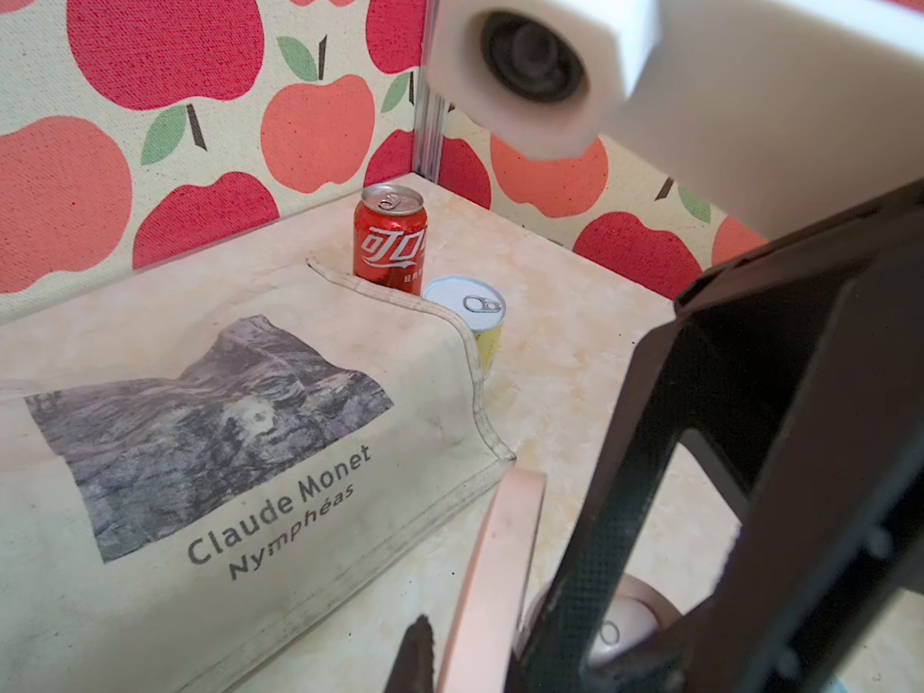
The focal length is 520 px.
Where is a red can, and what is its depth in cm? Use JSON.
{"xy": [389, 212], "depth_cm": 43.7}
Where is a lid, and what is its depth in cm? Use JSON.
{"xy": [461, 293], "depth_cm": 46.4}
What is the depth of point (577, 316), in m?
0.58
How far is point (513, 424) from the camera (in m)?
0.44
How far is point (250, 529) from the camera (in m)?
0.26
